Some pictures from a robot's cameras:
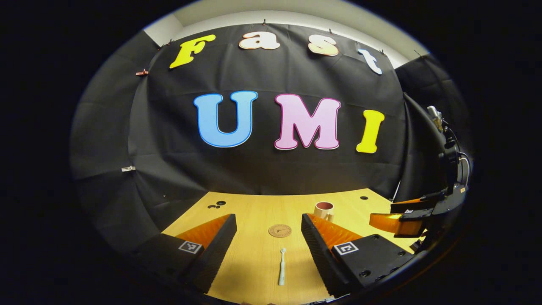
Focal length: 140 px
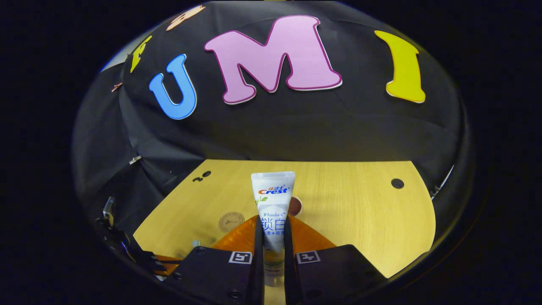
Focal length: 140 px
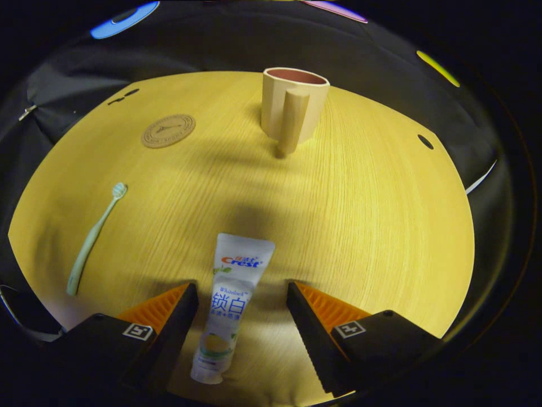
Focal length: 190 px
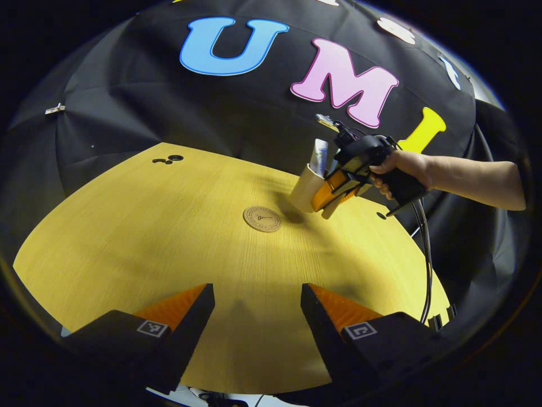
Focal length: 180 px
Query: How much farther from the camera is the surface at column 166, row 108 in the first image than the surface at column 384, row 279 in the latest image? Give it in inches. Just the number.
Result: 8.9
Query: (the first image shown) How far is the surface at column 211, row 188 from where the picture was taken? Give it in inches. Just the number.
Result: 27.7
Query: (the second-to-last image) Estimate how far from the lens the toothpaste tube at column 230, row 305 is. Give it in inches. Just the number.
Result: 4.8
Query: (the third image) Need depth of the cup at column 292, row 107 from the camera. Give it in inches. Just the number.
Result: 5.6
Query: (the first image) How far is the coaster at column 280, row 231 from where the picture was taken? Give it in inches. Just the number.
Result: 16.7
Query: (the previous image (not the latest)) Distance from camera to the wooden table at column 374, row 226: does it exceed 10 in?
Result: Nope
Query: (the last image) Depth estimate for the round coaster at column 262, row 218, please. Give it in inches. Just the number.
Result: 15.0
